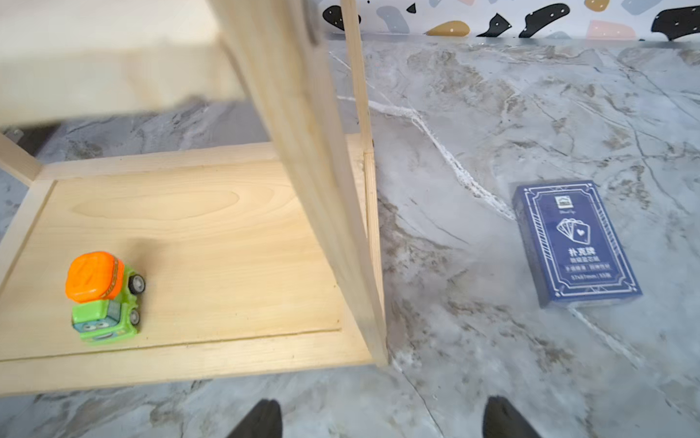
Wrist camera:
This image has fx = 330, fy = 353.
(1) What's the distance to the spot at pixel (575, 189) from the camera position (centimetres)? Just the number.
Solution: 23.5
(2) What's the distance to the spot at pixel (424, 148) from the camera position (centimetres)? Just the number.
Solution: 30.2
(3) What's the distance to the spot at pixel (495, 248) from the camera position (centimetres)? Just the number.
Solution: 24.3
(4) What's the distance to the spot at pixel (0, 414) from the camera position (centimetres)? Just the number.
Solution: 24.4
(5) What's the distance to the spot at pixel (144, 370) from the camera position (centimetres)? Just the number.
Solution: 21.9
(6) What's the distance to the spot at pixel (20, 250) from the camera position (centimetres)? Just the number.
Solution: 28.3
